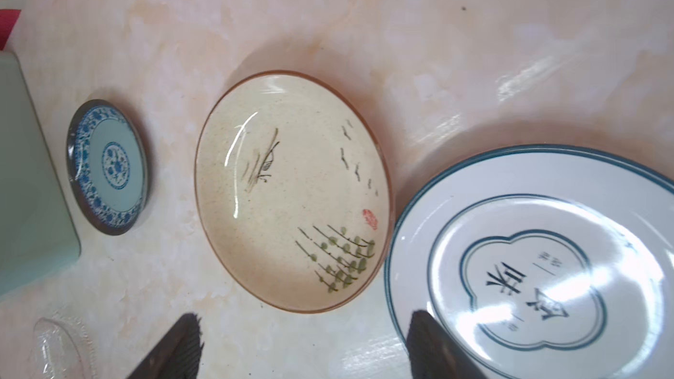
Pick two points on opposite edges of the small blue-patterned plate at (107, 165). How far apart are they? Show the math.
Actual size ~ 15.1 cm
Opposite edges: (99, 99), (114, 234)
Apparent size = sqrt((114 - 99)**2 + (234 - 99)**2) = 136 px
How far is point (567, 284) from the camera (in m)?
0.192
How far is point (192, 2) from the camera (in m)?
0.312
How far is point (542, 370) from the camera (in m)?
0.202
